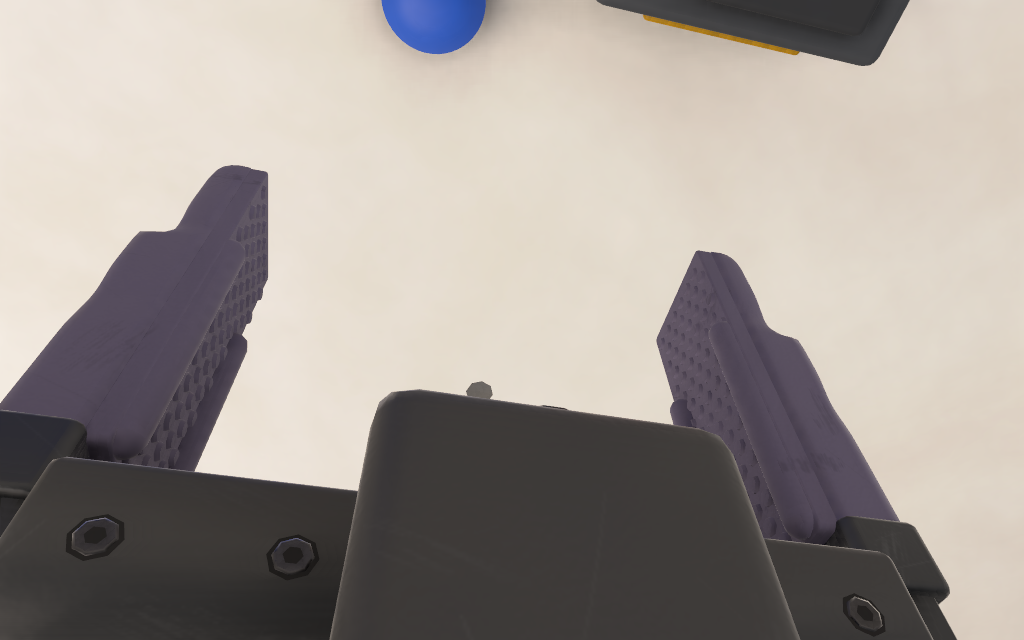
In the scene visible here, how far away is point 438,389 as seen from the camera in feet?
1.717

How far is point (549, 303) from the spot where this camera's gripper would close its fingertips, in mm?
318

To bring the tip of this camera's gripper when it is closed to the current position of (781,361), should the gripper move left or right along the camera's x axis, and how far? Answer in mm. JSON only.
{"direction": "right", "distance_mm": 57}

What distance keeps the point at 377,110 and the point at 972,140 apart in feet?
1.153

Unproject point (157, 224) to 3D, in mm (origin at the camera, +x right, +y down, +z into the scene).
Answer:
(-224, -60, 430)

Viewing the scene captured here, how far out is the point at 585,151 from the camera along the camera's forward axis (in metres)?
0.405

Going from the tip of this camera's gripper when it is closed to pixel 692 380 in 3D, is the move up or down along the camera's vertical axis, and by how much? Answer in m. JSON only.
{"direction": "down", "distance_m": 0.026}

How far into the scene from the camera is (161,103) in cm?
38.3

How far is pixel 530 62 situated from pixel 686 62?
8.6 centimetres

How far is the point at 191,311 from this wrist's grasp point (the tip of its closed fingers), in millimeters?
69

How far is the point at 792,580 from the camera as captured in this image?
7.6 cm

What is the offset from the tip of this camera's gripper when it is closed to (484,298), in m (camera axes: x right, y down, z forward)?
(-0.012, -0.002, 0.313)

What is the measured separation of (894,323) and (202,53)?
483 millimetres

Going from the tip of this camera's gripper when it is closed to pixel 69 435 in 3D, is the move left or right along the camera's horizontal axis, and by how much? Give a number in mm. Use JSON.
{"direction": "left", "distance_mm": 45}

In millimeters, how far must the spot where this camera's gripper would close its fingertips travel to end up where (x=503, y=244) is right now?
288

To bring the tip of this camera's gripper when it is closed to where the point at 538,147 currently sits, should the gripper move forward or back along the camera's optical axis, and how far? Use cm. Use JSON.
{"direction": "forward", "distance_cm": 24.5}

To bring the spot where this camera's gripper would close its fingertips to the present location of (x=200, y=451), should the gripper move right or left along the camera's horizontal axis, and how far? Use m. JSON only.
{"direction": "left", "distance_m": 0.045}

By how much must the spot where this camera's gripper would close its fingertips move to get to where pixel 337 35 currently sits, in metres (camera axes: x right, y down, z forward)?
(-0.086, -0.138, 0.204)

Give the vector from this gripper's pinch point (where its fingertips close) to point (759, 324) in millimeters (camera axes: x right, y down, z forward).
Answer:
(56, 14, -22)

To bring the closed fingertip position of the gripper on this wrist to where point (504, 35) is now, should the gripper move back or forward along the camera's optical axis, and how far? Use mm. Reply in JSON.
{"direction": "forward", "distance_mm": 206}
